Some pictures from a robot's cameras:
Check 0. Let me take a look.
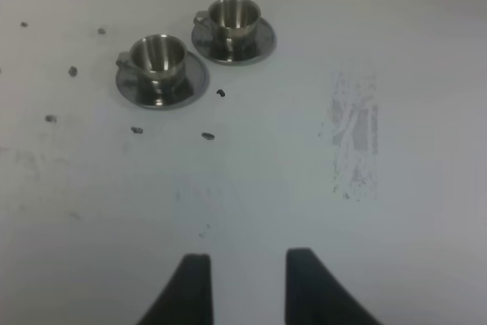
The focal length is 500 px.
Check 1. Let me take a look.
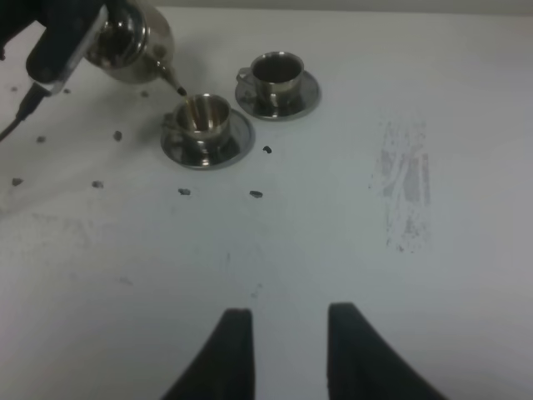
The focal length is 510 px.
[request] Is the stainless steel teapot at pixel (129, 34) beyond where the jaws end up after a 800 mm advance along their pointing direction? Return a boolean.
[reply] False
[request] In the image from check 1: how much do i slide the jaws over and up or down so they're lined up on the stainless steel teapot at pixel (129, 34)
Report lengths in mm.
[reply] left: 104; up: 38
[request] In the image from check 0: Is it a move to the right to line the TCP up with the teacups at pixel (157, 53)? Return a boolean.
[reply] False
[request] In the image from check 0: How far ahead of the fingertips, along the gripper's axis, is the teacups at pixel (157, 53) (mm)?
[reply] 420
